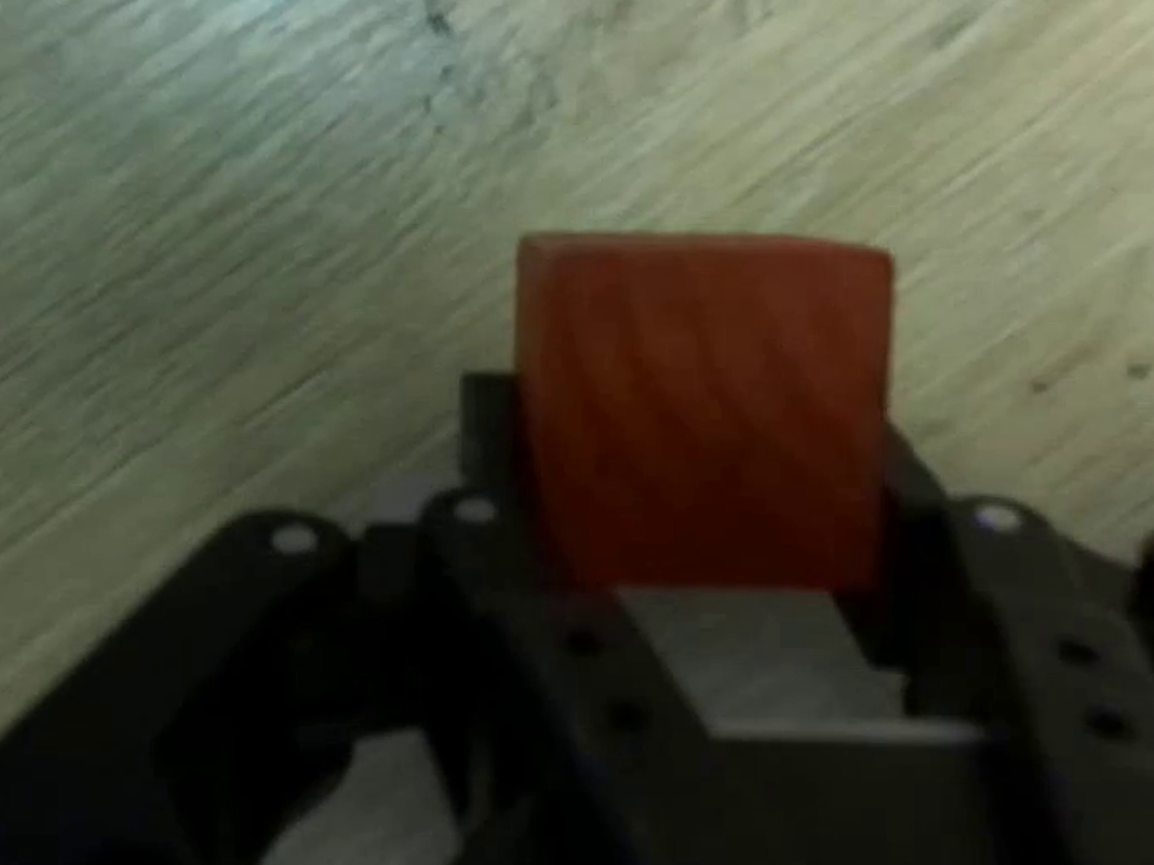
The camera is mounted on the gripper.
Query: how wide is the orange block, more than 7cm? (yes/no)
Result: No
